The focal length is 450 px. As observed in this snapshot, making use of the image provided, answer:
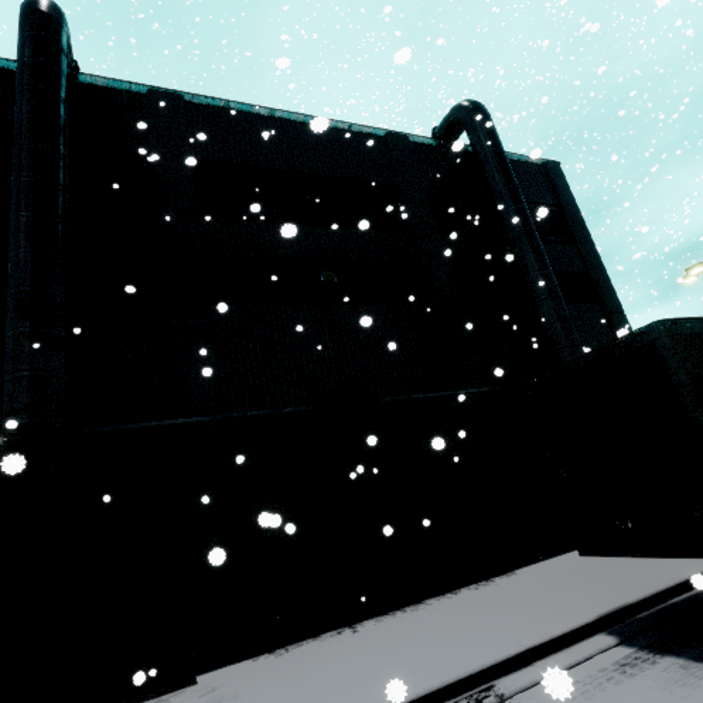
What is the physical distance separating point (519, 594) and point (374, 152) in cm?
1424

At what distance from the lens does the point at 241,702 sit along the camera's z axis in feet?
21.5

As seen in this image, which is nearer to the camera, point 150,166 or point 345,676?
point 345,676

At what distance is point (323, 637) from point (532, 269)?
11.8 meters

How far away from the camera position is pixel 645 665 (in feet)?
18.8

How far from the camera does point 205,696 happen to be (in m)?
7.13

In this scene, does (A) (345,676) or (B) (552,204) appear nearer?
(A) (345,676)

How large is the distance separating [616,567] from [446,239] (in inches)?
427

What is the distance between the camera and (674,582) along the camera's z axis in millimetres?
7894

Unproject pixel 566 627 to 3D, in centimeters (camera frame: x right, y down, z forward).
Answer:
(321, 411, 678)

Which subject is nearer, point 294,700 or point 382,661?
point 294,700

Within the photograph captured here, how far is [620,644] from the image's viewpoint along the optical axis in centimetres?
651

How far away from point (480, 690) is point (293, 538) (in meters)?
5.30

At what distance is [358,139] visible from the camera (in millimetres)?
16186

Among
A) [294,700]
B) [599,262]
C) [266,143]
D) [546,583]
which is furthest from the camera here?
[599,262]

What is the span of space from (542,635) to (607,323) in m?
14.2

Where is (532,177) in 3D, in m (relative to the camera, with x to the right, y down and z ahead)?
(7.74, -7.52, 19.63)

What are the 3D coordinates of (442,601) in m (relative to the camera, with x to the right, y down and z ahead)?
(2.01, 5.57, 10.09)

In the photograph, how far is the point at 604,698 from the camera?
203 inches

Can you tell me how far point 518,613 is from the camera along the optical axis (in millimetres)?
8073

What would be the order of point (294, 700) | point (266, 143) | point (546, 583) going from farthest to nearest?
point (266, 143), point (546, 583), point (294, 700)

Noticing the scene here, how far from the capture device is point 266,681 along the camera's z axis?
23.8 feet

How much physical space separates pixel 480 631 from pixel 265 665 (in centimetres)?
389
